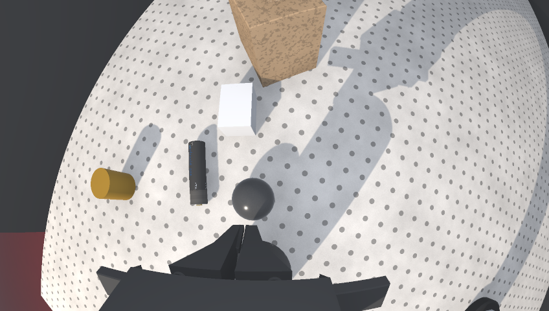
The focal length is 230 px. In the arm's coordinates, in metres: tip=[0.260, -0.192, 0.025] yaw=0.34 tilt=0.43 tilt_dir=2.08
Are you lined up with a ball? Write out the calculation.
Ball: at (253, 199)
Spot straight below the gripper: (258, 218)
Error right in the picture ≈ -0.003 m
Error up in the picture ≈ 0.017 m
Picture right, in the arm's axes = (cos(yaw), sin(yaw)) = (cos(0.34), sin(0.34)) = (0.943, 0.333)
Picture up, in the arm's axes = (-sin(yaw), cos(yaw)) = (-0.333, 0.943)
Move = error right × picture right + error up × picture up = -0.003 × (0.943, 0.333) + 0.017 × (-0.333, 0.943) = (-0.008, 0.015) m
New position = tip + move = (0.260, -0.192) + (-0.008, 0.015) = (0.252, -0.177) m
Distance to move = √((-0.008)² + 0.015²) = 0.017 m
Lined up (within 0.02 m)? 0.017 < 0.02, so yes
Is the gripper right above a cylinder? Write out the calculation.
Cylinder: at (112, 184)
Spot straight below the gripper: (258, 218)
Error right in the picture ≈ -0.156 m
Error up in the picture ≈ 0.026 m
Picture right, in the arm's axes = (cos(yaw), sin(yaw)) = (cos(0.34), sin(0.34)) = (0.943, 0.333)
Picture up, in the arm's axes = (-sin(yaw), cos(yaw)) = (-0.333, 0.943)
Move = error right × picture right + error up × picture up = -0.156 × (0.943, 0.333) + 0.026 × (-0.333, 0.943) = (-0.156, -0.027) m
New position = tip + move = (0.260, -0.192) + (-0.156, -0.027) = (0.104, -0.219) m
Distance to move = √((-0.156)² + (-0.027)²) = 0.158 m
Lined up (within 0.02 m)? 0.158 ≥ 0.02, so no
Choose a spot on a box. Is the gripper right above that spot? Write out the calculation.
Box: at (280, 35)
Spot straight below the gripper: (258, 218)
Error right in the picture ≈ 0.023 m
Error up in the picture ≈ 0.149 m
Picture right, in the arm's axes = (cos(yaw), sin(yaw)) = (cos(0.34), sin(0.34)) = (0.943, 0.333)
Picture up, in the arm's axes = (-sin(yaw), cos(yaw)) = (-0.333, 0.943)
Move = error right × picture right + error up × picture up = 0.023 × (0.943, 0.333) + 0.149 × (-0.333, 0.943) = (-0.028, 0.148) m
New position = tip + move = (0.260, -0.192) + (-0.028, 0.148) = (0.232, -0.044) m
Distance to move = √((-0.028)² + 0.148²) = 0.151 m
Lined up (within 0.02 m)? 0.151 ≥ 0.02, so no
